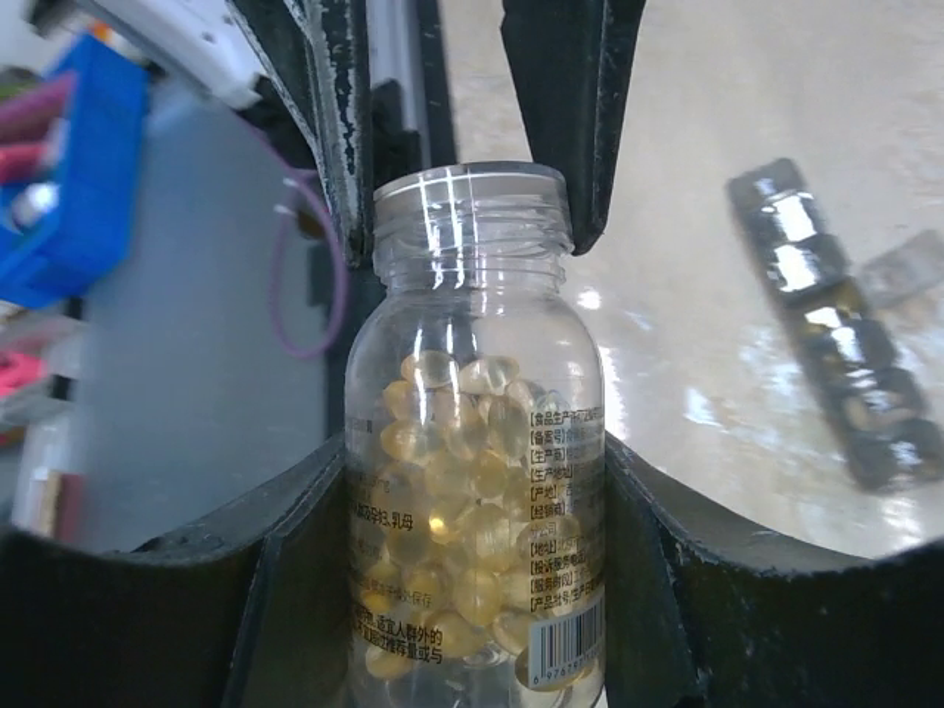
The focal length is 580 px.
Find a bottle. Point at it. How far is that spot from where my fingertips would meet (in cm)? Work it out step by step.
Where the fingertips would meet: pixel (478, 432), depth ≈ 14.9 cm
Bottle: pixel (474, 391), depth ≈ 9.4 cm
Forward = object depth - fingertip depth = 9.4 - 14.9 = -5.5 cm
Right of the fingertips ≈ 0.0 cm
Down from the fingertips ≈ -1.3 cm
Straight-line distance = sqrt(forward^2 + right^2 + down^2) = sqrt((-5.5)^2 + 0.0^2 + (-1.3)^2) = 5.7 cm
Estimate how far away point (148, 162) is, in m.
0.765
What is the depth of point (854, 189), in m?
0.345
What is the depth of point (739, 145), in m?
0.388
